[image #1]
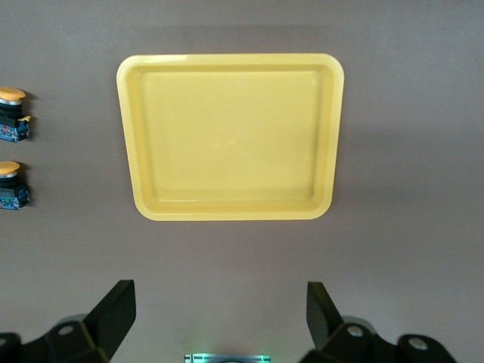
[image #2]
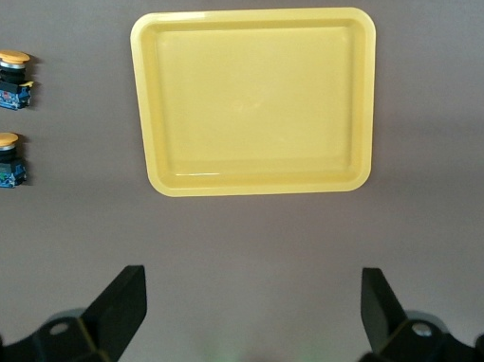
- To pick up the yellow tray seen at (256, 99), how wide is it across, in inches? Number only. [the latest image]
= 13
